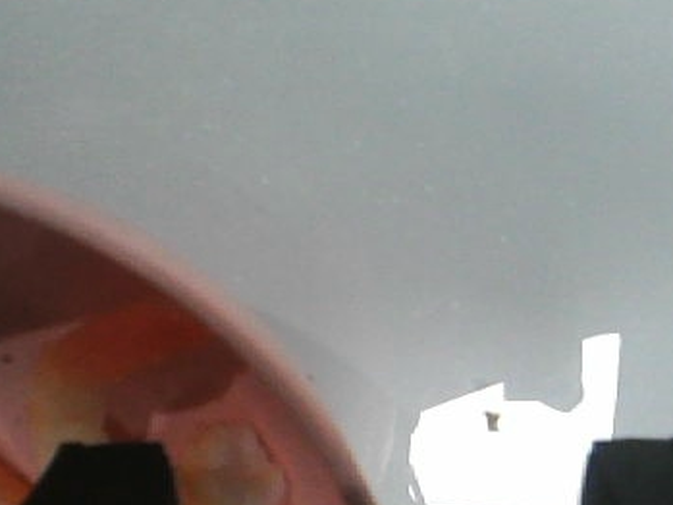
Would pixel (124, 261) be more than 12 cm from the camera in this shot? yes
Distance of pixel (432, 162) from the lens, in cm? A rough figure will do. Its depth is about 16 cm.
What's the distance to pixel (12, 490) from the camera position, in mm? It's roughly 160 mm from the lens.
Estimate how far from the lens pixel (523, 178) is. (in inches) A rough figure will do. 6 in, roughly.
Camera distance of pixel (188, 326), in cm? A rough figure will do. The depth is 15 cm.
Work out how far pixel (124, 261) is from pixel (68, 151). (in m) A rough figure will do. approx 0.02 m
